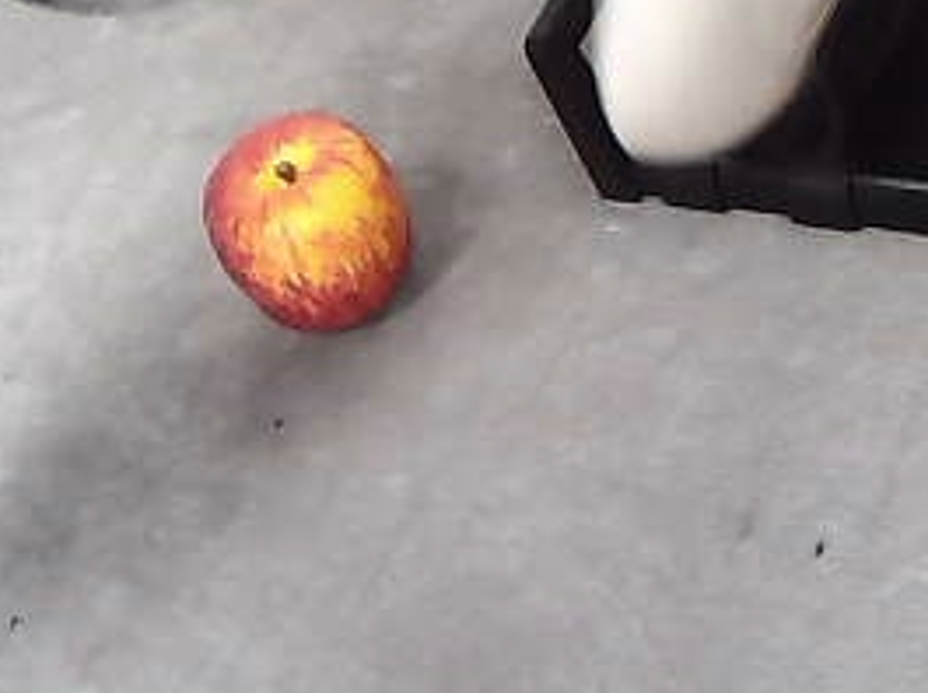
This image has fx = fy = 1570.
Starting at the middle of the photo, does the path to the apple @ [306, 197] head towards or away from the right border? Return JSON. Answer: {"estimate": "away from"}
Starting at the middle of the photo, does the path to the apple @ [306, 197] head towards or away from the left border? Return JSON. Answer: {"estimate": "towards"}
